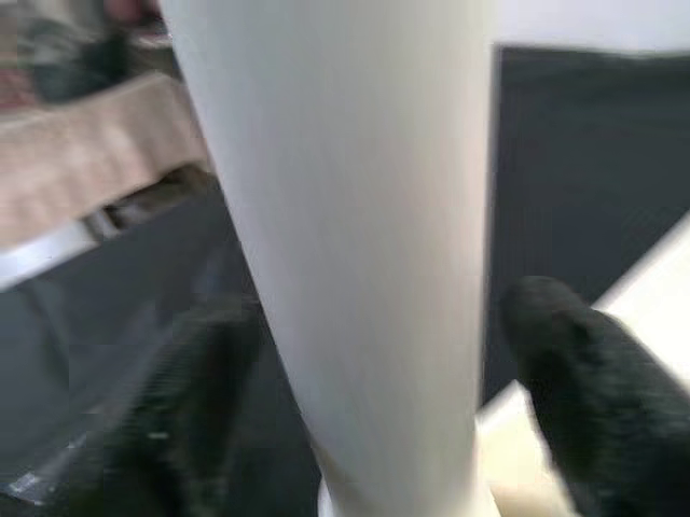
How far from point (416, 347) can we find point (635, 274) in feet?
0.752

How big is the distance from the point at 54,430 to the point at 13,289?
179mm

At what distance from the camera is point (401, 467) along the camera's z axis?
83mm

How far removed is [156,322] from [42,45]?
0.811 meters

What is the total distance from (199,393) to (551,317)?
62mm

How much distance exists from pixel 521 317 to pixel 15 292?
41.4cm

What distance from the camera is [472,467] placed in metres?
0.095

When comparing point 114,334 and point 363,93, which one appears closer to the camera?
point 363,93

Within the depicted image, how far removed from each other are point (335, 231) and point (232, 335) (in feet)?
0.118

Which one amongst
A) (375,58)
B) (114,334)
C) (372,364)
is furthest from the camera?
(114,334)

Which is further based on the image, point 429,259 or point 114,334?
point 114,334

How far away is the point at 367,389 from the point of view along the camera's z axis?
7.3cm

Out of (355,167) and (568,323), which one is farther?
(568,323)

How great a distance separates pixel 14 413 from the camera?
263 millimetres

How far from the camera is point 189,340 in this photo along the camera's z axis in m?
0.074

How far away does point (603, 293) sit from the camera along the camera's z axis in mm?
234

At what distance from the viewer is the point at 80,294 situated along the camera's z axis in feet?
1.129

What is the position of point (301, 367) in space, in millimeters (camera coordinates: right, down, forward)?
(-8, 20, 76)

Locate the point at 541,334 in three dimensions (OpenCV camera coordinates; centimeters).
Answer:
(3.6, 1.4, 8.0)

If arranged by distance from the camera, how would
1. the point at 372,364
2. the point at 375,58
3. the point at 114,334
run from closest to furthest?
the point at 375,58, the point at 372,364, the point at 114,334

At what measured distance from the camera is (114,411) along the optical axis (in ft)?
0.198

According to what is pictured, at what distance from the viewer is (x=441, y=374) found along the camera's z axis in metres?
0.074

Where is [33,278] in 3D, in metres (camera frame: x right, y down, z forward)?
(-0.268, 0.019, 0.373)
